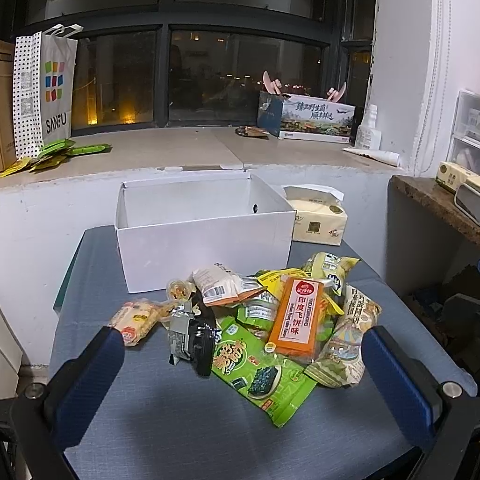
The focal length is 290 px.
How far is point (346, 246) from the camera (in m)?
0.628
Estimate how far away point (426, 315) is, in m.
1.050
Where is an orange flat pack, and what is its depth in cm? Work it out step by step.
Position in the image: (296, 317)
Opposite edges: (277, 312), (318, 321)
Size in pixels = √((318 − 277)² + (321 − 312)²) = 42 px
Physical size ≈ 5.5 cm
Distance from the camera = focal length × physical size / size in pixels = 290 × 5.5 / 42 = 38.0 cm
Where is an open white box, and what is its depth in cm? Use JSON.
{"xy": [204, 244], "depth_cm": 43.9}
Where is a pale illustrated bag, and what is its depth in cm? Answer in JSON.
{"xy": [346, 342], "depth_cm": 34.2}
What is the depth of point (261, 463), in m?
0.237
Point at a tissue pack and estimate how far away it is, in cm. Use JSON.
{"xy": [316, 220], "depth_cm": 58.5}
